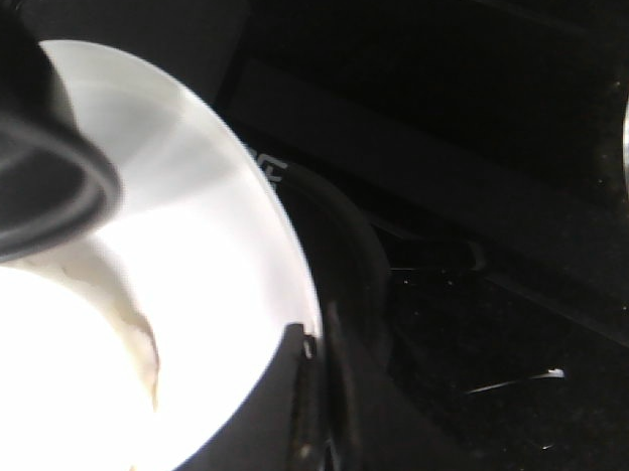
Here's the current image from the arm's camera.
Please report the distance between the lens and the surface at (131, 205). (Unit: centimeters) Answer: 15.3cm
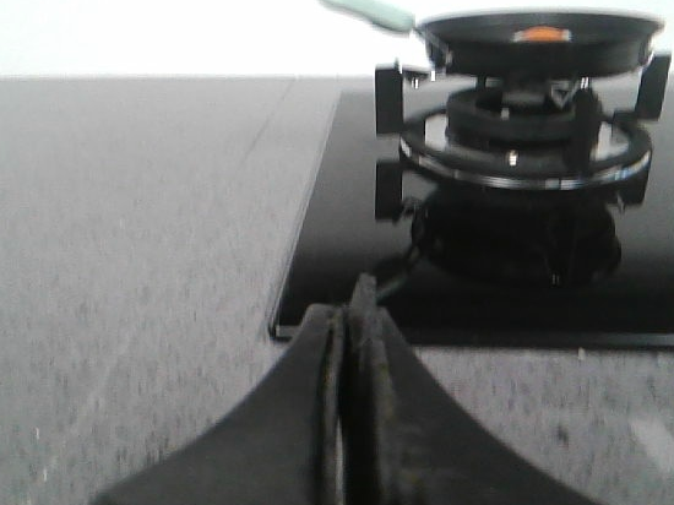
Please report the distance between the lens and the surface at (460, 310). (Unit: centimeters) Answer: 26.3cm
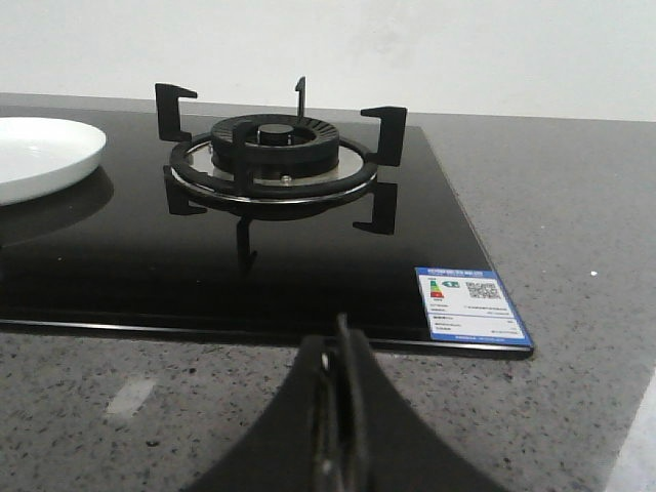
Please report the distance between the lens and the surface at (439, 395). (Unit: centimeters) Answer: 21.3cm
